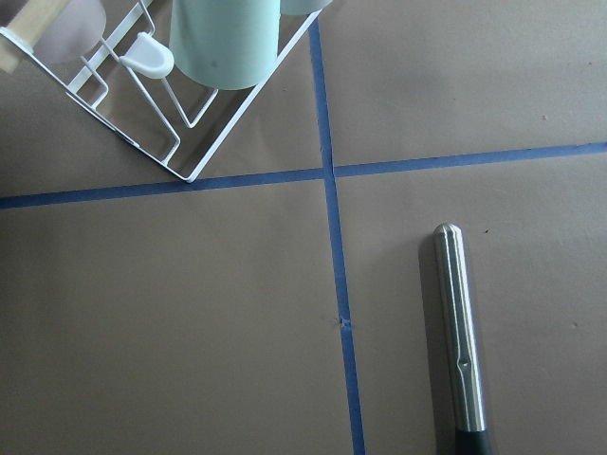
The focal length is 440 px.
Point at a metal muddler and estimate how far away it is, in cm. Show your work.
Pixel: (467, 384)
Edges: (448, 341), (475, 338)
Size in the image = √((475 − 448)² + (341 − 338)²) = 27 px
True size ≈ 2.2 cm
Distance = focal length × true size ÷ size in the image = 440 × 2.2 ÷ 27 = 35.9 cm
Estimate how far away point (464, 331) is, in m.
0.37
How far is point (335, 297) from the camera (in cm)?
38.7
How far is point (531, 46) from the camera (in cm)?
41.4
